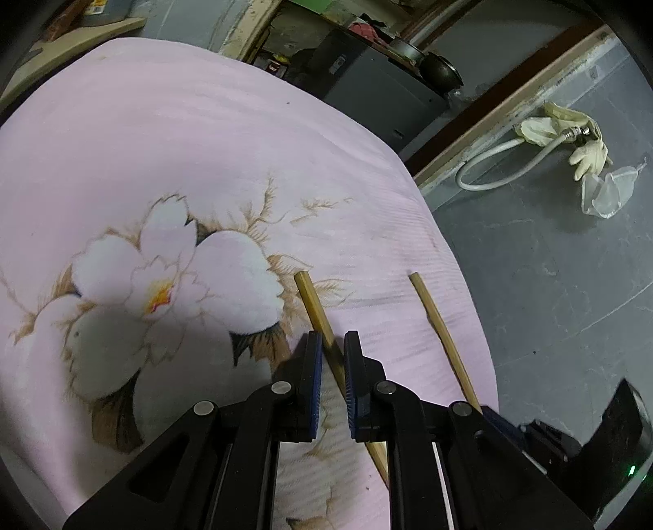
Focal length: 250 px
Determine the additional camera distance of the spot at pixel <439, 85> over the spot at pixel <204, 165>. Approx. 0.656 m
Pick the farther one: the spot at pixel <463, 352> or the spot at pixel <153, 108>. The spot at pixel <463, 352>
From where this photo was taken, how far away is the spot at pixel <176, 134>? Approx. 0.117 m
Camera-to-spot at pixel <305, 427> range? Approx. 0.066 m
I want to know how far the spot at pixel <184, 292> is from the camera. Approx. 0.089 m
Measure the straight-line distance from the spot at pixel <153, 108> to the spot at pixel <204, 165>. Approx. 0.072 m
